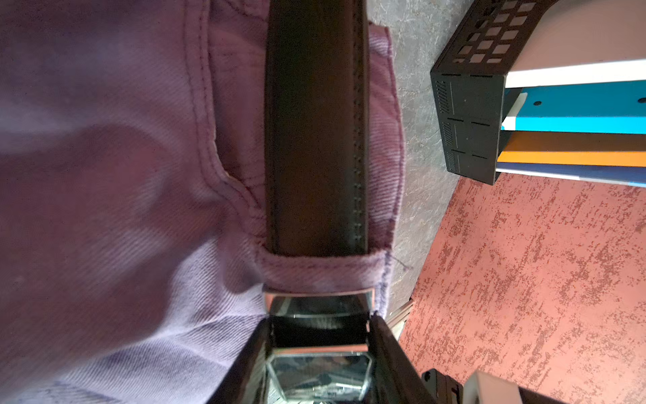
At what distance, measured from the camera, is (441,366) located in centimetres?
66.1

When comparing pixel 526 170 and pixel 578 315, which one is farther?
pixel 578 315

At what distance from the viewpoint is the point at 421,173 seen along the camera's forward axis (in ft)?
1.353

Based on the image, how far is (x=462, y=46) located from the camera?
0.993 ft

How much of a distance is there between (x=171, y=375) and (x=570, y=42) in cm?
42.8

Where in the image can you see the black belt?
[315,140]

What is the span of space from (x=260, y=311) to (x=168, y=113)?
9.2cm

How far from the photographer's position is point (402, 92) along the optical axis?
0.942 feet

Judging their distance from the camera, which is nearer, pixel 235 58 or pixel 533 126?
pixel 235 58

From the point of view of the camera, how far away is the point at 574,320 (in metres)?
0.475

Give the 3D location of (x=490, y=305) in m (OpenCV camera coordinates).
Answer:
(0.432, 0.252, 0.575)

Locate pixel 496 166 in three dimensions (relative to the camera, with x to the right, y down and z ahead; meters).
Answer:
(0.307, -0.055, 0.395)

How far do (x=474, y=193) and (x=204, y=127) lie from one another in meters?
0.677

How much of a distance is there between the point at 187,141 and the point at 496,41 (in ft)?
1.200

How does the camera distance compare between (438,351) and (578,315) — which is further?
(438,351)

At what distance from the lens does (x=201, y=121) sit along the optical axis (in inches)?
3.61

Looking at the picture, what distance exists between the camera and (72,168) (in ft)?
0.252

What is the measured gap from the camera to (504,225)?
55.3 cm
